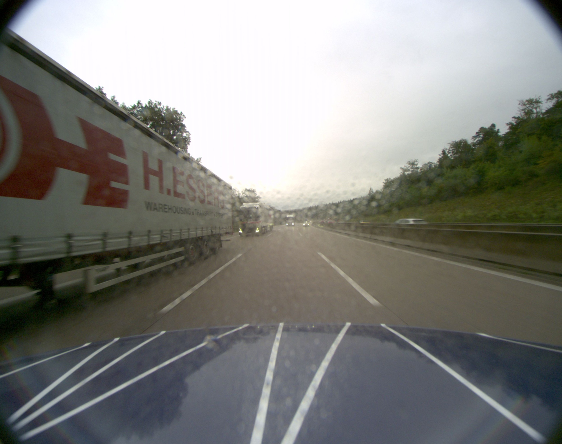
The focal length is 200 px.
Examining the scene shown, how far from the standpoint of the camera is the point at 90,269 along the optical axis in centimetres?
404

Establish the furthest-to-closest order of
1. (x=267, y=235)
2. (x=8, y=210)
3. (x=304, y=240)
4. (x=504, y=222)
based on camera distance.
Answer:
(x=504, y=222) → (x=267, y=235) → (x=304, y=240) → (x=8, y=210)

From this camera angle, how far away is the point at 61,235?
2951 mm

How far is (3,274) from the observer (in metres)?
2.34

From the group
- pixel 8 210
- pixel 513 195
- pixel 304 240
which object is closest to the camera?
pixel 8 210

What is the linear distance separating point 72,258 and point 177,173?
384 cm

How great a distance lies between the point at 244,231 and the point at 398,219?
48.4 m

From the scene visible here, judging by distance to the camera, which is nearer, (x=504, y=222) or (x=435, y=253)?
(x=435, y=253)

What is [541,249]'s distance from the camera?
17.1 feet

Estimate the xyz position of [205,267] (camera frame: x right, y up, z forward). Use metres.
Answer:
(-2.92, -1.66, 7.54)

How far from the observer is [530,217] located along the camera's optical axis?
79.1 ft

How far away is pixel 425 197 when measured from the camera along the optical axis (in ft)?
168

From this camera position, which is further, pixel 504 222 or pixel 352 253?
pixel 504 222

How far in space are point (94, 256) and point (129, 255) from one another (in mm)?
856

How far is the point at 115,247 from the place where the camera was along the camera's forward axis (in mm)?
3884

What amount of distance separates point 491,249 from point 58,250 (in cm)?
1080

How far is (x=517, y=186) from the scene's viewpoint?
3143cm

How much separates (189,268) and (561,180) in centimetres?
4469

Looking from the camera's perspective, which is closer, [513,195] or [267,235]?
[267,235]

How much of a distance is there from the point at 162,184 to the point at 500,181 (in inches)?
1972

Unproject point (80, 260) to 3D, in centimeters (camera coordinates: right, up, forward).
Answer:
(-328, -60, 322)

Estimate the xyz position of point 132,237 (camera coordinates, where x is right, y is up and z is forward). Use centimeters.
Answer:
(-327, -28, 431)

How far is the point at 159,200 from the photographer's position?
17.5 ft
